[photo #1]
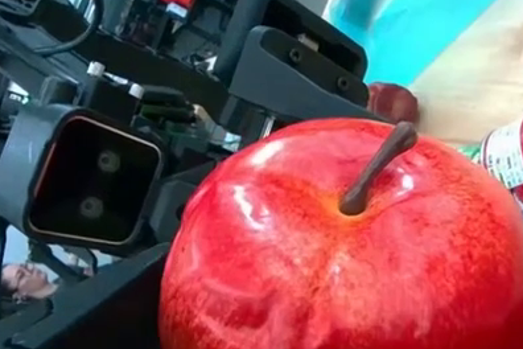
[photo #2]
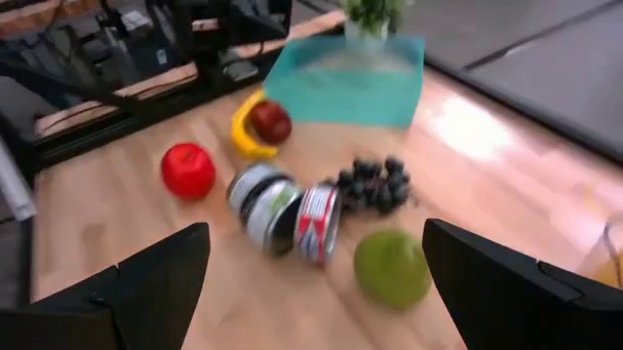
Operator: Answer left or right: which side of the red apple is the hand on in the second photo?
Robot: right
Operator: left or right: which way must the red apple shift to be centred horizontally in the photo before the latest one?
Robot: left
